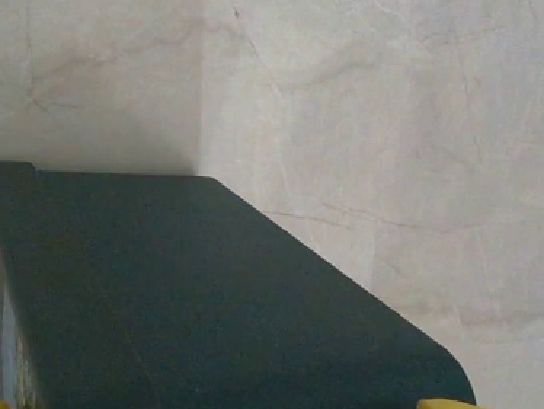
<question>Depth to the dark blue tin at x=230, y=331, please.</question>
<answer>3.9in</answer>
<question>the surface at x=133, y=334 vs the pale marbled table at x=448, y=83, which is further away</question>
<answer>the pale marbled table at x=448, y=83</answer>
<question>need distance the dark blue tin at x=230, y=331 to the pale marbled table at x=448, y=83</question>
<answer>6.9in</answer>
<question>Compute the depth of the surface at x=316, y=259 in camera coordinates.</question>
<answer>5.5in</answer>
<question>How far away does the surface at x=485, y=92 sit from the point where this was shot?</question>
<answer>9.8in</answer>
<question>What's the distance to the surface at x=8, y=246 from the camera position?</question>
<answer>4.3in</answer>
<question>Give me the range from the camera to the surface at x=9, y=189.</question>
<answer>5.6in</answer>
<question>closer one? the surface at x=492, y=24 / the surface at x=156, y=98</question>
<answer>the surface at x=156, y=98</answer>
